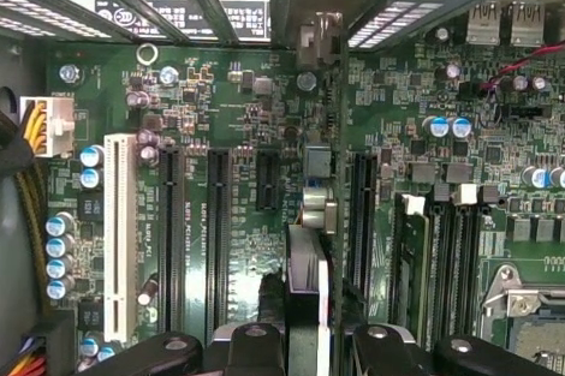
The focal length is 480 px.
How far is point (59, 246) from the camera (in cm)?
19.7
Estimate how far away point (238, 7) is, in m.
0.13
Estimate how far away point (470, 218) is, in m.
0.20
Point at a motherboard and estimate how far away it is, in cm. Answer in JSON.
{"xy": [504, 212], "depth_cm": 20.9}
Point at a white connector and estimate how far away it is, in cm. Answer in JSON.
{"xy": [119, 145], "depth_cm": 19.1}
